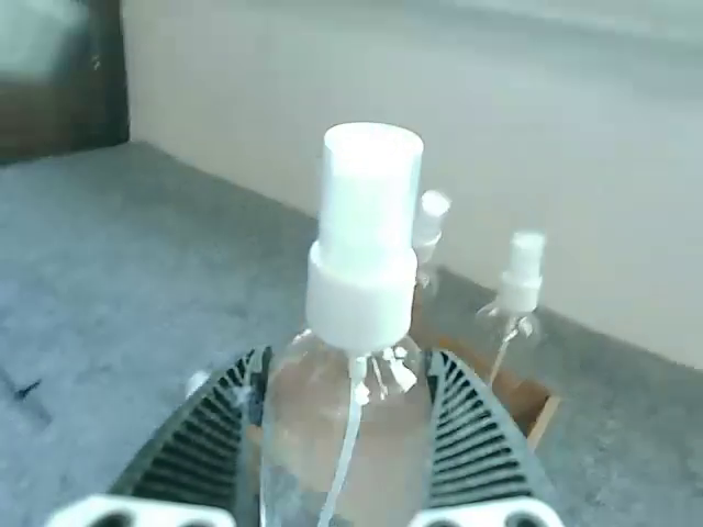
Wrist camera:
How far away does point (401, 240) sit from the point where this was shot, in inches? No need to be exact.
Approximately 4 in
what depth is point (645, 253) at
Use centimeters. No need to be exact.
Approximately 42 cm
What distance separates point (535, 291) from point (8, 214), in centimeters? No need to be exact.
Approximately 52 cm
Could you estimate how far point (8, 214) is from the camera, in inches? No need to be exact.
Approximately 20 in
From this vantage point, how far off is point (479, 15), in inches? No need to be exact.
Approximately 17 in
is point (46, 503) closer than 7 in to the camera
No
